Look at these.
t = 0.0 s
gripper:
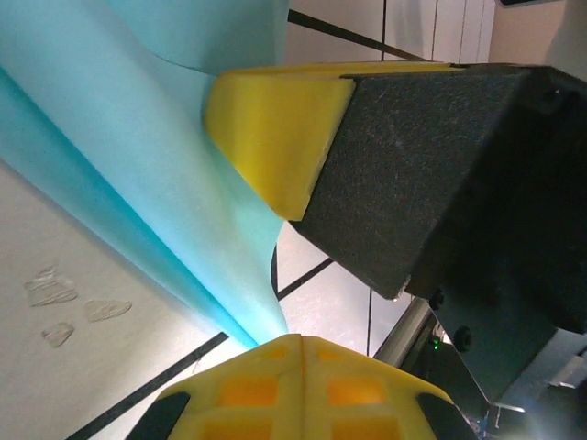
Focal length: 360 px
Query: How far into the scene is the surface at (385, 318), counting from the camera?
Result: 26.9 cm
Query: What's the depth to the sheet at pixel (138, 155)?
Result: 8.3 cm
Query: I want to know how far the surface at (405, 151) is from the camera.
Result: 7.6 cm
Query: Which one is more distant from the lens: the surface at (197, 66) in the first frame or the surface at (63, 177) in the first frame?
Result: The surface at (197, 66) in the first frame
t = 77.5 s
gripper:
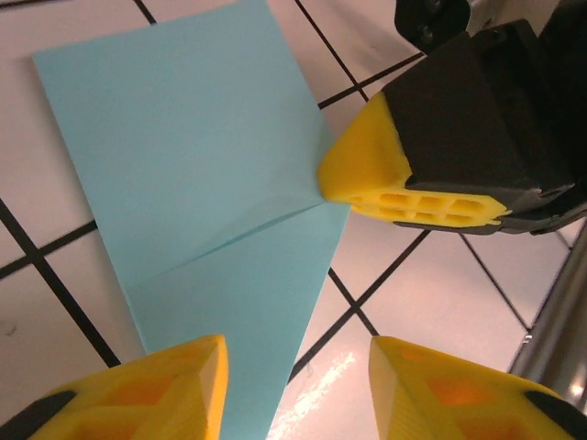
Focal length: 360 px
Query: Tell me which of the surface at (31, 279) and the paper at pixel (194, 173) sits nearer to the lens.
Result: The surface at (31, 279)
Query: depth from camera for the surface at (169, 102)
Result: 17.3 cm
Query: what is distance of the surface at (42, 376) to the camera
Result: 12.3 cm
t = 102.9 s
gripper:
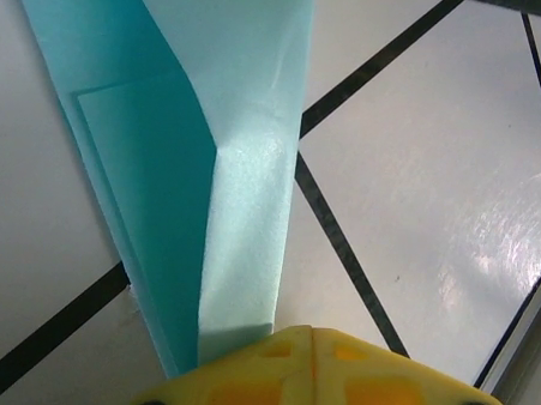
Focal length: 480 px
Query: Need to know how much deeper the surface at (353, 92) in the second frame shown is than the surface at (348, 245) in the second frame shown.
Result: 3.8 cm
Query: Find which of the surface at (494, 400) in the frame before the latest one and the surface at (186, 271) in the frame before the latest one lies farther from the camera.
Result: The surface at (186, 271) in the frame before the latest one
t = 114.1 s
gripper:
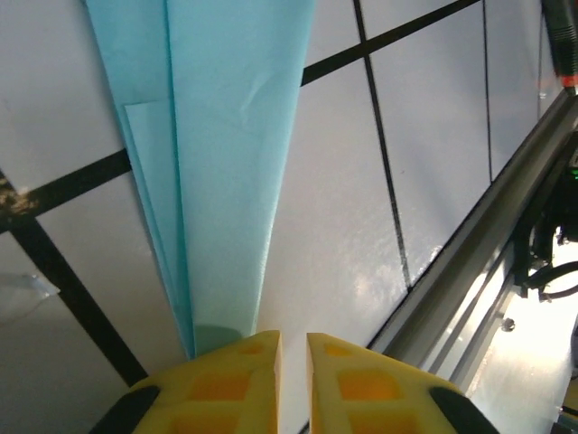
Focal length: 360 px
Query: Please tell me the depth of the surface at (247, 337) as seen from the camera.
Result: 8.6 cm
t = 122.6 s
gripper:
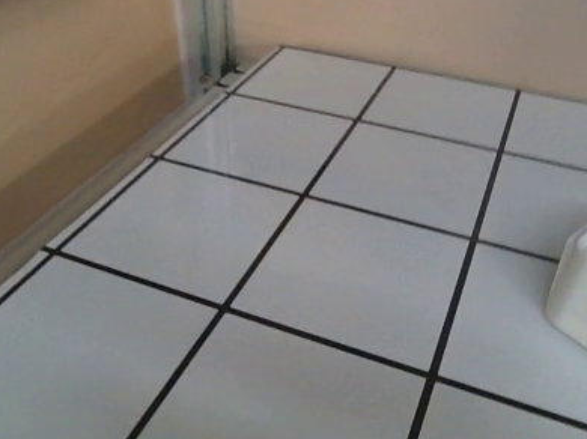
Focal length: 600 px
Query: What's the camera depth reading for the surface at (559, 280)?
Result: 26.6 cm
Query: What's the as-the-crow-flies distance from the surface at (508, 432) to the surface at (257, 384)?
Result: 10.2 cm
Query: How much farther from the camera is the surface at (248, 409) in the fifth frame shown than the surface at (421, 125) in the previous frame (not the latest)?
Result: 9.6 cm
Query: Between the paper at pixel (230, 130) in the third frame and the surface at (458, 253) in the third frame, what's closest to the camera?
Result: The paper at pixel (230, 130) in the third frame
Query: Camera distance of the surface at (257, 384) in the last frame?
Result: 24.6 cm
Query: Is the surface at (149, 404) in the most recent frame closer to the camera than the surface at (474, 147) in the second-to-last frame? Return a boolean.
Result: False
